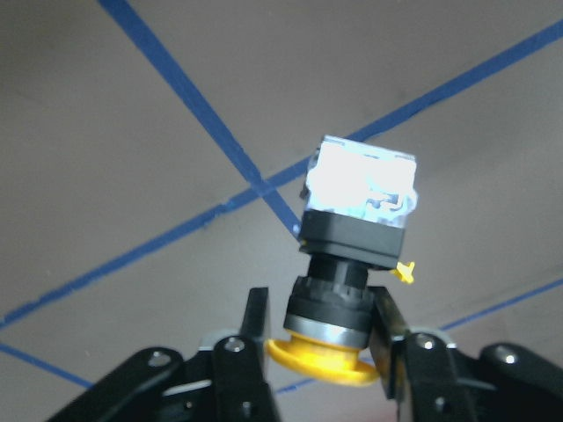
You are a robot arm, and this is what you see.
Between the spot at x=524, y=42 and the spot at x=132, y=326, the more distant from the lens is the spot at x=132, y=326.
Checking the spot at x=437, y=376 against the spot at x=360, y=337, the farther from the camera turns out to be the spot at x=360, y=337.
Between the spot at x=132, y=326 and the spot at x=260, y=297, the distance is 207 mm.
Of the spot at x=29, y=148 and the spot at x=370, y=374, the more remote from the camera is the spot at x=29, y=148.
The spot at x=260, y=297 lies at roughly 142 mm from the camera.
